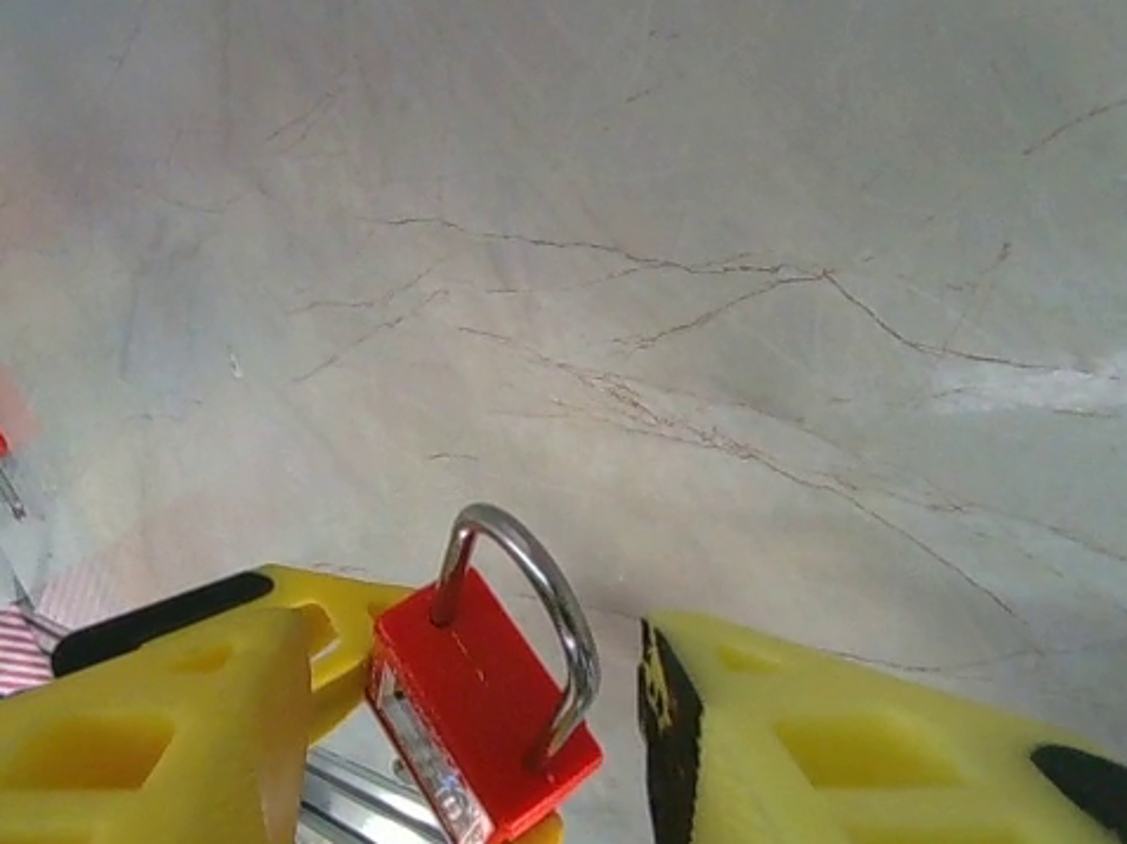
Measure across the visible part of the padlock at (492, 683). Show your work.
Actual span ≈ 3.8 cm
Endpoints: (433, 585), (562, 800)
Span in pixels = √((562 - 433)² + (800 - 585)²) = 251 px
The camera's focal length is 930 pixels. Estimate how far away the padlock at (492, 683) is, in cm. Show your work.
Depth = focal length × actual span / span in pixels = 930 × 3.8 / 251 = 14.1 cm
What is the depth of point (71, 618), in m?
0.610
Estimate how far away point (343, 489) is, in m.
0.262
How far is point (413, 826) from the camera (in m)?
0.333
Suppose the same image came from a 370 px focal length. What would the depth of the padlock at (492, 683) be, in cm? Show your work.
Depth = focal length × actual span / span in pixels = 370 × 3.8 / 251 = 5.6 cm
